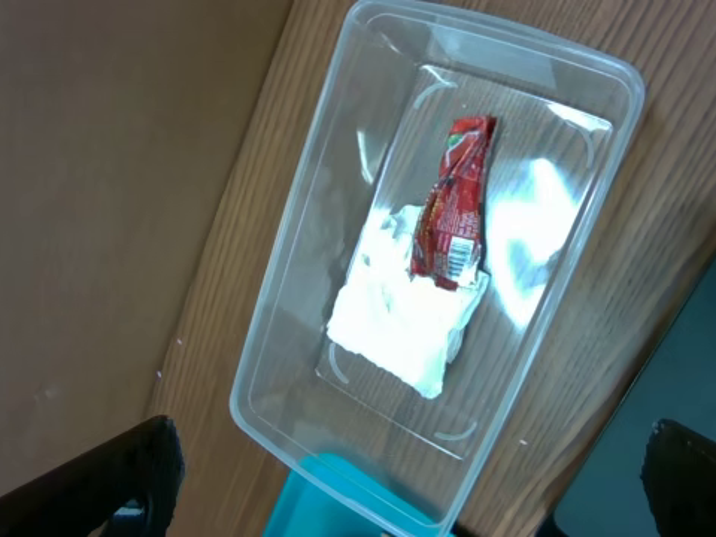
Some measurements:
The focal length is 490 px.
Compute the distance along the gripper's forward axis from the finger tips to the white napkin at (400, 318). Answer in mm.
277 millimeters
How much left-right adjustment before the fingers are lined up with the white napkin at (400, 318) in mm?
10 millimeters left
